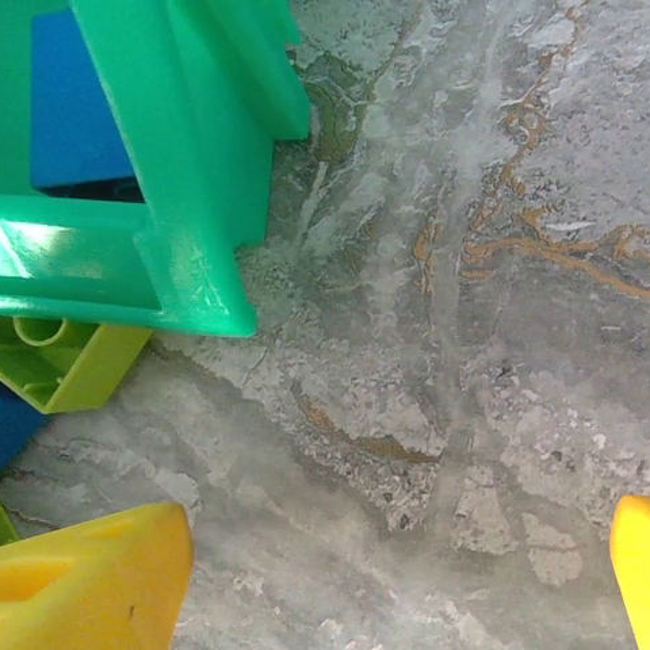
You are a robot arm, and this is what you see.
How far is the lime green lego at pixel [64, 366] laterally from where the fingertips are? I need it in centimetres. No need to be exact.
8 cm left.
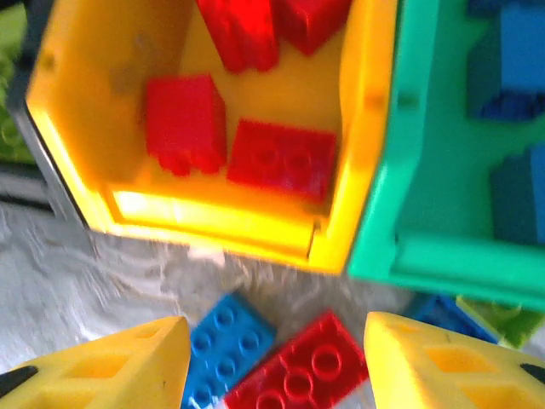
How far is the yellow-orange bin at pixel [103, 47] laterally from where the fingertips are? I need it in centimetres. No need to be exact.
7 cm left.
